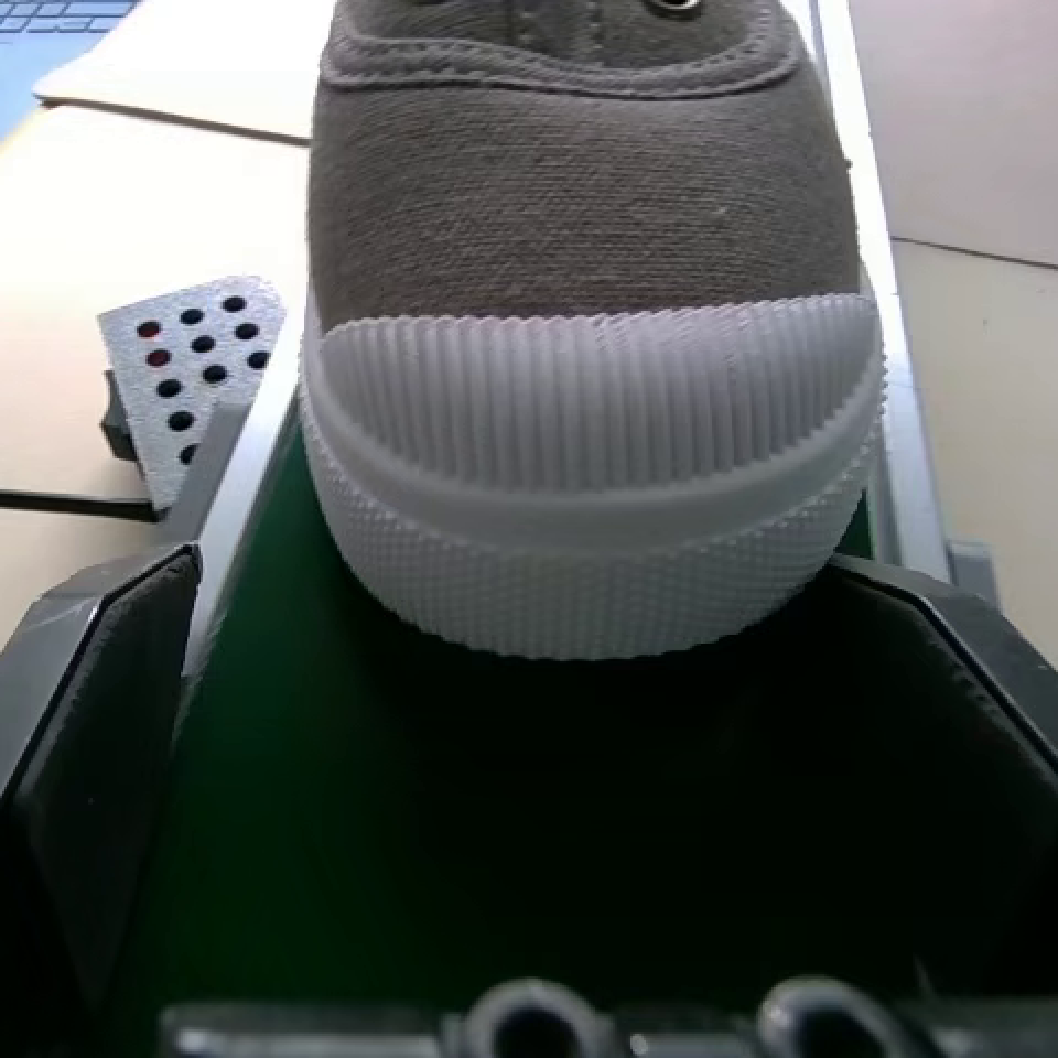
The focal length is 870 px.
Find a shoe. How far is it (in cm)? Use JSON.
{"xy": [591, 375], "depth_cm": 6.9}
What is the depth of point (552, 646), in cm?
8.2
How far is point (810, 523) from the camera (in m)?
0.08
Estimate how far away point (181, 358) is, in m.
0.18
